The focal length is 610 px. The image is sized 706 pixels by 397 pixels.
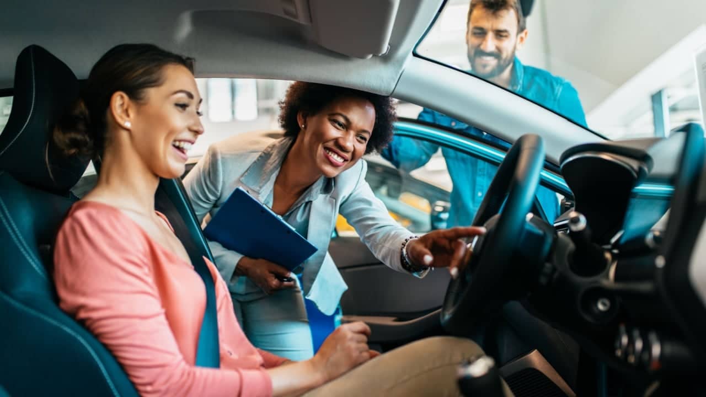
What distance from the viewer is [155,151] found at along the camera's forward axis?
1.01m

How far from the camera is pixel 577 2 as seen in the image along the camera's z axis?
477cm

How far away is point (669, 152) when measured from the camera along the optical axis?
0.87 meters

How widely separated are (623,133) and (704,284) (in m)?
1.20

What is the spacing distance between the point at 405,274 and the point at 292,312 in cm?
70

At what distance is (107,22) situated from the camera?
4.16 ft

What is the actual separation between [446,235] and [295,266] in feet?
1.60

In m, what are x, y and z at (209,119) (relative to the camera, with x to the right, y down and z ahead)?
(-1.53, -0.85, 6.48)

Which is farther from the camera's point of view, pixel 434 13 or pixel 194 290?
pixel 434 13

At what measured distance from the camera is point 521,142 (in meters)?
1.03

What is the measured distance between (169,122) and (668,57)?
11.6 feet

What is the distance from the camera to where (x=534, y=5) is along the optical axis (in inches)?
94.5

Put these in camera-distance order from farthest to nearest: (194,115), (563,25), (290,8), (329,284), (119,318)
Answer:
(563,25) → (329,284) → (290,8) → (194,115) → (119,318)

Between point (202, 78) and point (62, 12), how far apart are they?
1.04ft

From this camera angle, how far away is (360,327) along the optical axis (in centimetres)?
106

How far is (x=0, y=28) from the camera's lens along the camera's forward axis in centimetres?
122

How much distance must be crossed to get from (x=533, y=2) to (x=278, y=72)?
1.36 m

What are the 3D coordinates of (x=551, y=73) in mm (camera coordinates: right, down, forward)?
(649, -409, 1981)

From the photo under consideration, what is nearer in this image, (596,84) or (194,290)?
(194,290)

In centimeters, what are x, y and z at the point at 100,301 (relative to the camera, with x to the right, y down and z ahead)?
(-36, 15, 86)

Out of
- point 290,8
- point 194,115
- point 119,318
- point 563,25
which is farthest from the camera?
point 563,25

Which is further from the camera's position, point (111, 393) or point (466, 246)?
point (466, 246)

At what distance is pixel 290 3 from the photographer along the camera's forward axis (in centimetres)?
123
